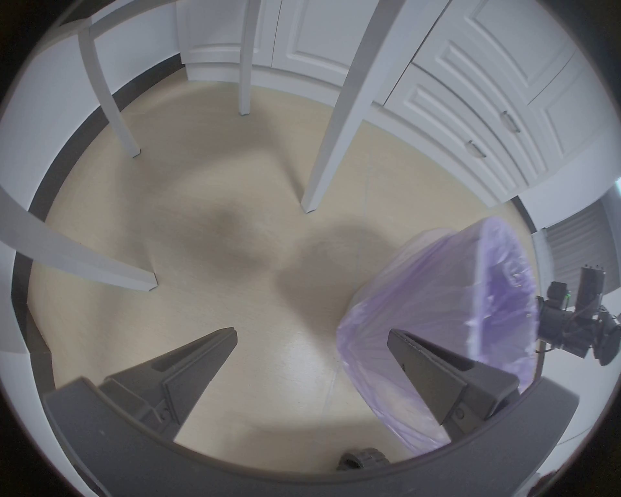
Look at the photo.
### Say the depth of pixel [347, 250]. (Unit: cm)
33.3 centimeters

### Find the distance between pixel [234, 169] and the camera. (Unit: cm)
32.9 centimeters

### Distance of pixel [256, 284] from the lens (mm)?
274 millimeters

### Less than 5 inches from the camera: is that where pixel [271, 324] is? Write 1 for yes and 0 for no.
0

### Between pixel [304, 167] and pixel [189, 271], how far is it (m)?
0.330 meters

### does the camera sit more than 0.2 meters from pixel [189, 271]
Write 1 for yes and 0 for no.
1

